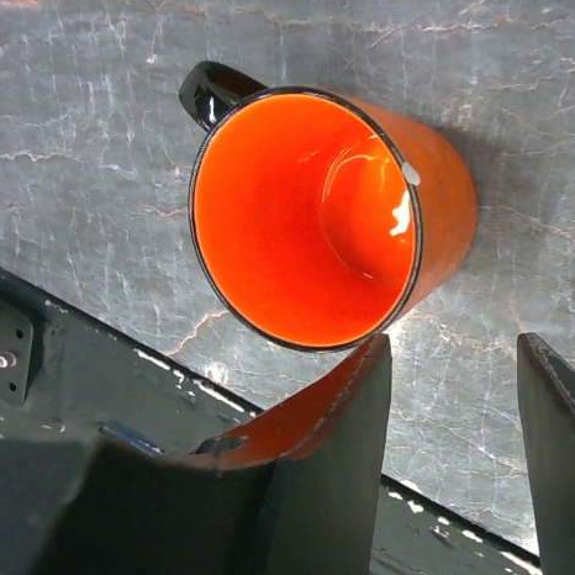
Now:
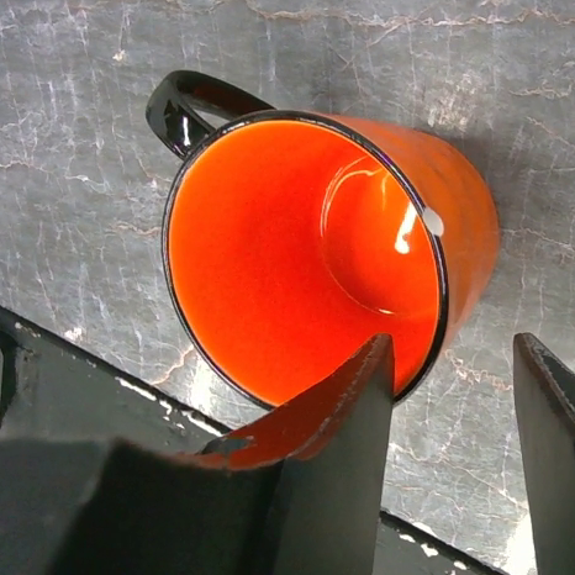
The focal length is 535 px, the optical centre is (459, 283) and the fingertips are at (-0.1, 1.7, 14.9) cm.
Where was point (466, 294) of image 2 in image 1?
[440, 257]
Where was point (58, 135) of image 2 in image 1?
[94, 129]
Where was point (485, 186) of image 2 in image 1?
[465, 168]
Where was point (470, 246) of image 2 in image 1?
[449, 217]
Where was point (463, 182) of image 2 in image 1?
[446, 162]
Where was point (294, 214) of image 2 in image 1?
[301, 186]
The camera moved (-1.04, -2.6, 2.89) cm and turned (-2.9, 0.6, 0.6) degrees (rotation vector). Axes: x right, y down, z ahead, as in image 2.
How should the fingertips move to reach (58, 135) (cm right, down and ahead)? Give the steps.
In image 1: (94, 129)
Lens distortion: small
With the camera's turn undone = (94, 129) rotated by (2.9, -0.6, -0.6) degrees = (78, 102)
Parallax in y = 102 - 135 = -33 px
Pixels from centre = 102 - 283 = -181 px
Depth = (focal length * move down - pixels from centre * move ahead) / parallax = (535 * (-2.6) - (-181) * 2.89) / (-33) = (-1391 - (-523.09)) / (-33) = -867.91 / (-33) = 26.3 cm
Right of the camera ~ -20.0 cm
Down from the camera ~ -7.4 cm
From the fingertips = (right, down, depth) - fingertips = (-20.0, -7.4, 26.3) - (-0.1, 1.7, 14.9) = (-19.9, -9.1, 11.4) cm
If I closed now, would that point be between the fingertips? no
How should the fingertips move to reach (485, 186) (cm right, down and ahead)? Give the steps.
In image 1: (465, 168)
Lens distortion: small
With the camera's turn undone = (465, 168) rotated by (2.9, -0.6, -0.6) degrees = (458, 139)
Parallax in y = 139 - 186 = -47 px
Pixels from centre = 139 - 283 = -144 px
Depth = (focal length * move down - pixels from centre * move ahead) / parallax = (535 * (-2.6) - (-144) * 2.89) / (-47) = (-1391 - (-416.16)) / (-47) = -974.84 / (-47) = 20.7 cm
Right of the camera = (x - centre x) * depth / focal length = (485 - 459) * 20.7 / 535 = 1.0 cm
Down from the camera = (y - centre y) * depth / focal length = (186 - 283) * 20.7 / 535 = -3.8 cm
From the fingertips = (right, down, depth) - fingertips = (1.0, -3.8, 20.7) - (-0.1, 1.7, 14.9) = (1.1, -5.5, 5.8) cm
If I closed now, would that point be between the fingertips? no
